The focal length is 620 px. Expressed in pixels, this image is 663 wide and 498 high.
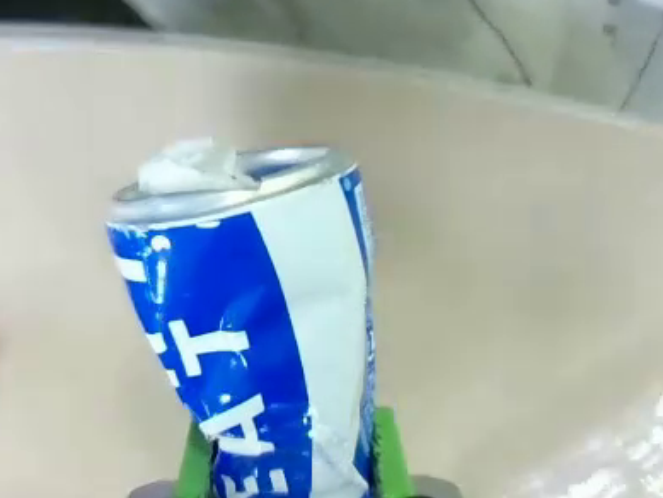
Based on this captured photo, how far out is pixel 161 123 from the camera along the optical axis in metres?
0.220

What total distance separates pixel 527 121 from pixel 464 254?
58 mm

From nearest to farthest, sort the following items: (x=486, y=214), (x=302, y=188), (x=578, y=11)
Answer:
1. (x=302, y=188)
2. (x=486, y=214)
3. (x=578, y=11)

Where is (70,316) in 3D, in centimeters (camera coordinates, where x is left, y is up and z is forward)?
(11.2, -2.9, 24.7)

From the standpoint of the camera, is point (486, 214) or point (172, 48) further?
point (486, 214)

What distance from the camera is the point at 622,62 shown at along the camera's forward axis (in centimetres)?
99.2

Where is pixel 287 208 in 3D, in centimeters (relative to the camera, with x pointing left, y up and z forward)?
(0.7, 0.6, 9.9)

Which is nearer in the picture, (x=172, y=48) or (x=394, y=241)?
(x=172, y=48)

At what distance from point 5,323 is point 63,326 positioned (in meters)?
0.030

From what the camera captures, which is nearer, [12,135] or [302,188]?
[302,188]

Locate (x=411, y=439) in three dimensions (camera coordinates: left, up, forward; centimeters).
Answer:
(-3.7, -8.6, 26.9)

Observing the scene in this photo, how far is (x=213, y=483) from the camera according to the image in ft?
0.364

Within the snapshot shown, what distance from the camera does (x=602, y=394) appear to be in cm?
26.3

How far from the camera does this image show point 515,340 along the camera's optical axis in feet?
0.829

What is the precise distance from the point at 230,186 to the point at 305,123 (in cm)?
12.3

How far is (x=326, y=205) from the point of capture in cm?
10.1

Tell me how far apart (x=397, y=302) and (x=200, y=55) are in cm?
12.3

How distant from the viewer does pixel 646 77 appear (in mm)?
1000

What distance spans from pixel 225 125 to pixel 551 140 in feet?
0.406

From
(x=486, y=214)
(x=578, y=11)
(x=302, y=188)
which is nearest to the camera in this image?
(x=302, y=188)

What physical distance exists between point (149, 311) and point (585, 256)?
7.66 inches

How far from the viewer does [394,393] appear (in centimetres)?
26.1

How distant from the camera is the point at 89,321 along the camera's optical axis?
0.812ft
